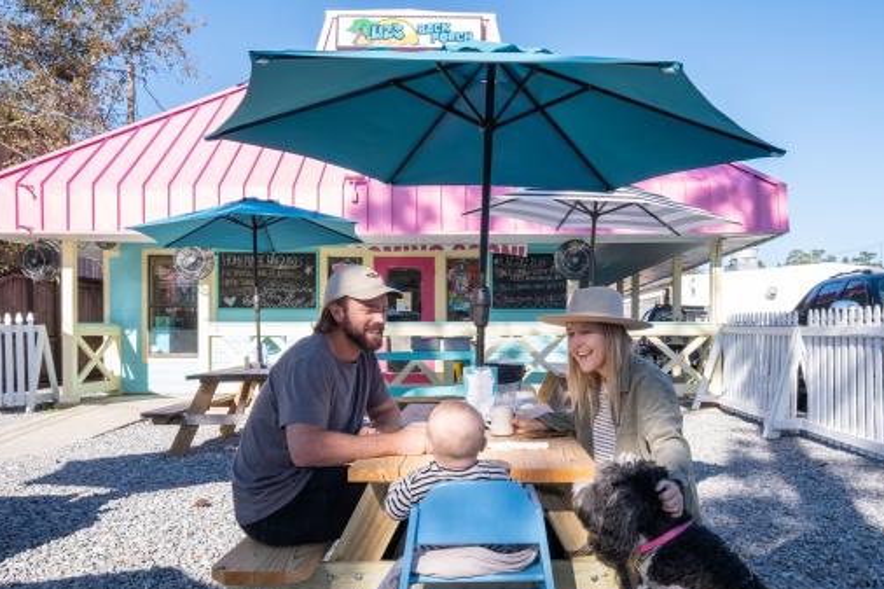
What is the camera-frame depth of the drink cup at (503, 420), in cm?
310.5
